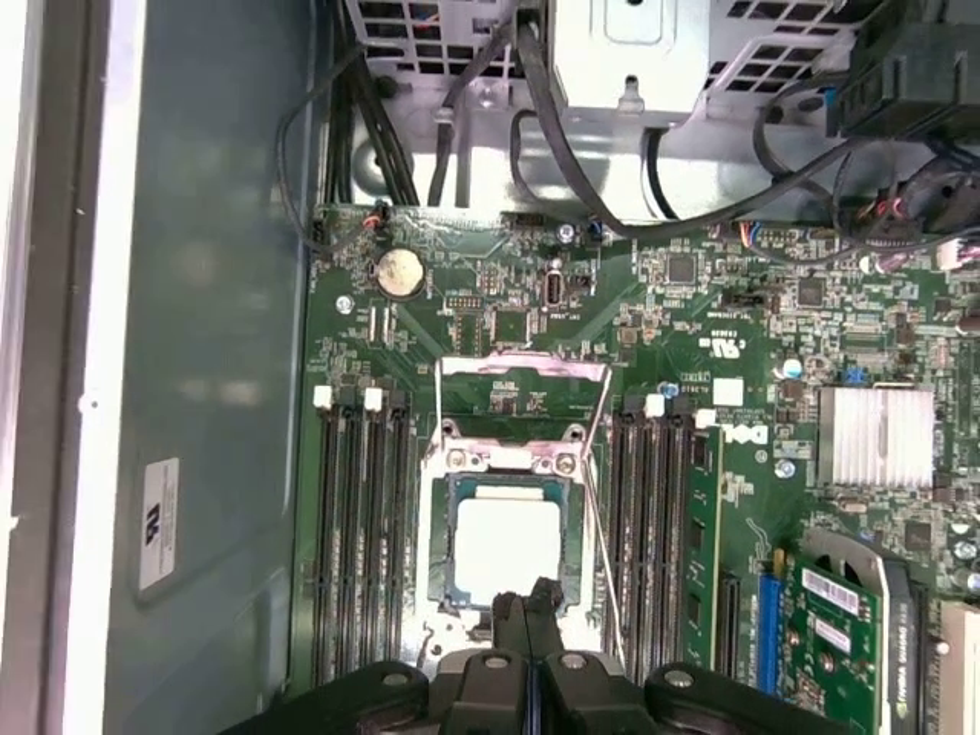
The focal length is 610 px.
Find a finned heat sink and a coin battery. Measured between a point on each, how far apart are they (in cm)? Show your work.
Finned heat sink: at (878, 437), depth ~ 25.8 cm
Coin battery: at (398, 274), depth ~ 25.9 cm
Gap in the image plane ~ 21.7 cm
Depth gap = 25.9 - 25.8 = 0.1 cm
Straight-line distance = sqrt(gap in the image plane**2 + depth gap**2) = sqrt(21.7**2 + 0.1**2) = 21.7 cm
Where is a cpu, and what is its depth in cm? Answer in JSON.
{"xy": [506, 552], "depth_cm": 25.4}
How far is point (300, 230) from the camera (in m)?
0.234
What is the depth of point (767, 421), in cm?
26.6
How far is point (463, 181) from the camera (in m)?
0.282
